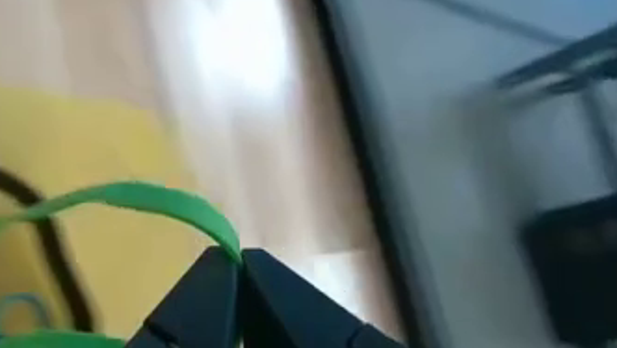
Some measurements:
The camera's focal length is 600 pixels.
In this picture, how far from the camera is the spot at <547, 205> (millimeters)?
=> about 2848 mm
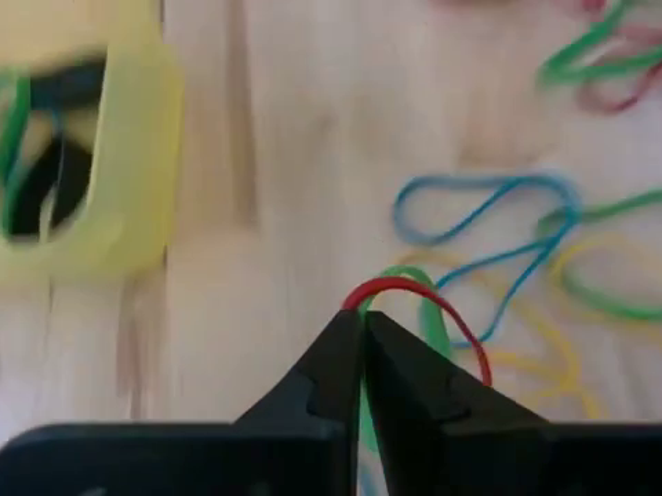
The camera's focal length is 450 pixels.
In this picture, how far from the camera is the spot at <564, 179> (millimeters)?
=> about 186 mm
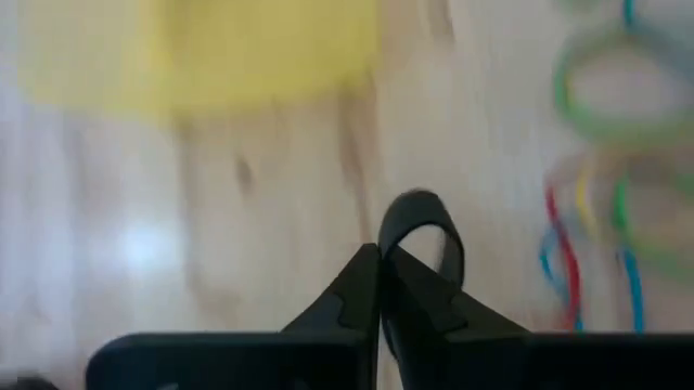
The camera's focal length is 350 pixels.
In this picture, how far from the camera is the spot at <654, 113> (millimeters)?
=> about 145 mm
